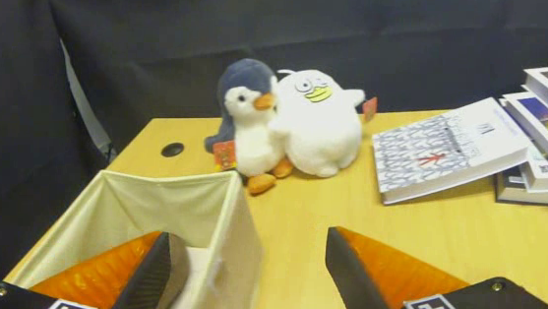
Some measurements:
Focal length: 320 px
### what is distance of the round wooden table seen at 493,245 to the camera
It's roughly 35.7 centimetres from the lens.

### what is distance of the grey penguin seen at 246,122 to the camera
It's roughly 51.1 centimetres from the lens.

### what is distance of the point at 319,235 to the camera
It's roughly 45.8 centimetres from the lens.

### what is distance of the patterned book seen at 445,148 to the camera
It's roughly 46.7 centimetres from the lens.

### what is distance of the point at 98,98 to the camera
It's roughly 94.6 centimetres from the lens.

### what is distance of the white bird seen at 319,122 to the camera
It's roughly 50.4 centimetres from the lens.

